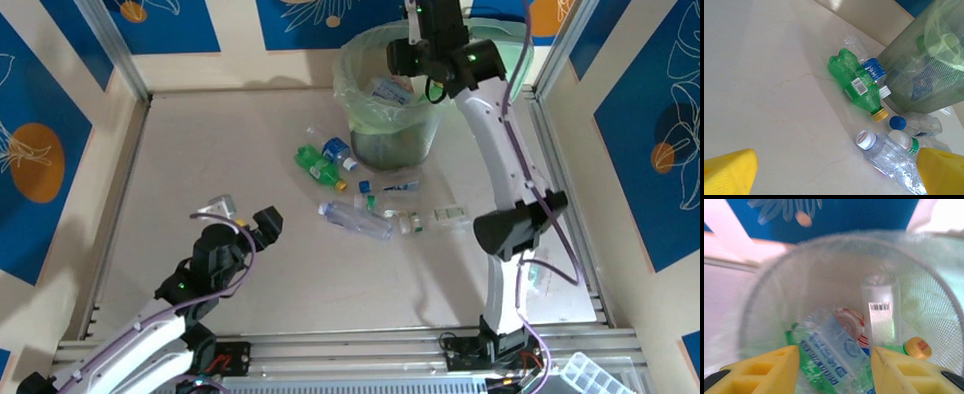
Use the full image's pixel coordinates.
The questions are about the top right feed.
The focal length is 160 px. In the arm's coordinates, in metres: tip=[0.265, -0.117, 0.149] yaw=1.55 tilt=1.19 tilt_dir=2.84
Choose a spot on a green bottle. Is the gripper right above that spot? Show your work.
Green bottle: pixel (858, 86)
Spot straight below the gripper: (769, 186)
Gap right in the picture ≈ 0.107 m
Gap up in the picture ≈ 0.169 m
Picture right, in the arm's axes = (cos(yaw), sin(yaw)) = (cos(1.55), sin(1.55)) = (0.021, 1.000)
Picture up, in the arm's axes = (-sin(yaw), cos(yaw)) = (-1.000, 0.021)
Move = gap right * picture right + gap up * picture up = 0.107 * (0.021, 1.000) + 0.169 * (-1.000, 0.021) = (-0.167, 0.111) m
Target = tip + move = (0.265, -0.117) + (-0.167, 0.111) = (0.098, -0.006) m
Distance to move = sqrt((-0.167)^2 + 0.111^2) = 0.201 m
Lined up (within 0.02 m)? 0.201 >= 0.02, so no
